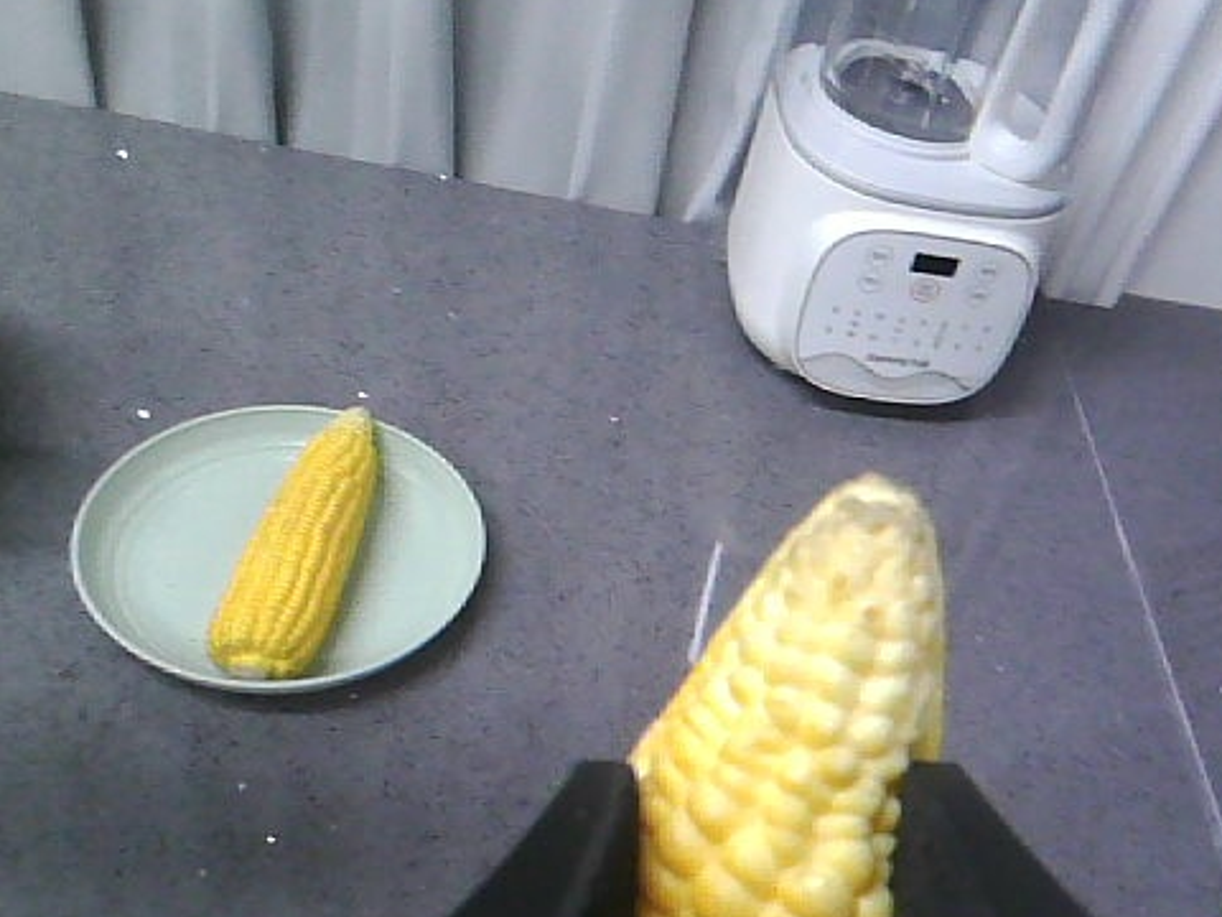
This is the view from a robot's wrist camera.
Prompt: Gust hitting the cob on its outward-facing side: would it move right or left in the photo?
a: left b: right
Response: b

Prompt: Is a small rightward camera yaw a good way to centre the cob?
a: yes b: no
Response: b

